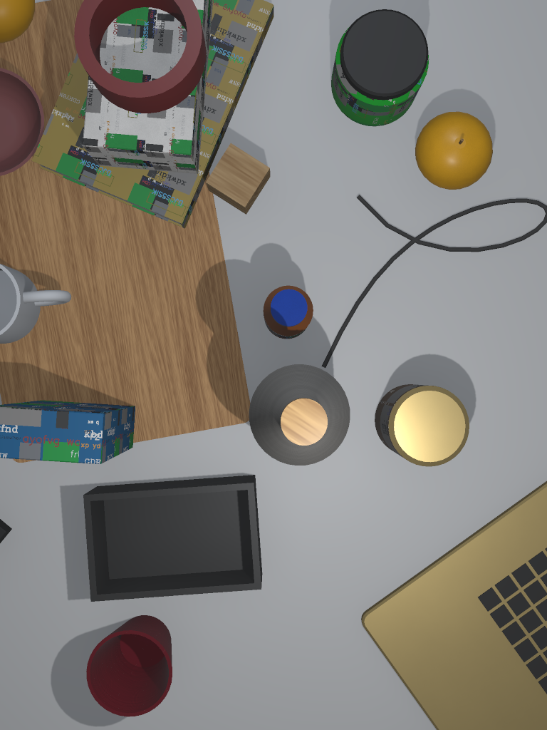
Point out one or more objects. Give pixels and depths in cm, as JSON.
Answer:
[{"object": "bin", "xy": [173, 538], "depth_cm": 94.9}, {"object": "bottle", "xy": [299, 415], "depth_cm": 65.2}]

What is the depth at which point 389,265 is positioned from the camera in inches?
37.47

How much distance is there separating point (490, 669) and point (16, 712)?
439mm

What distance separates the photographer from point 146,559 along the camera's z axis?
94.8 cm

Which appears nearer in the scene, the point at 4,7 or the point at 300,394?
the point at 300,394

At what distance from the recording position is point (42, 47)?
955 millimetres

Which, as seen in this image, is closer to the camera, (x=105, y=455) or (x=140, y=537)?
(x=105, y=455)

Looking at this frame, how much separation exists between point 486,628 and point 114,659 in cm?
33.9

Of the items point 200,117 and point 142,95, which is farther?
point 200,117

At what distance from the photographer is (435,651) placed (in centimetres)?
93.9

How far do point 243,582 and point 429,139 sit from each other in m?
0.420

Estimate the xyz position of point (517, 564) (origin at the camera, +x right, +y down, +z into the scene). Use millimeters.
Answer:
(224, 183, 939)

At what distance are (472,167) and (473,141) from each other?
0.074 ft

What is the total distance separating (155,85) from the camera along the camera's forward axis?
2.601 ft

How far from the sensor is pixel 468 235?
0.954m

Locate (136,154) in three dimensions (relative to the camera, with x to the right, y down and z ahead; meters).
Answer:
(-0.115, -0.176, 0.857)

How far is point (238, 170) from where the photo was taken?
912 millimetres

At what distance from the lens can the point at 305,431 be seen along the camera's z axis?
0.652 m
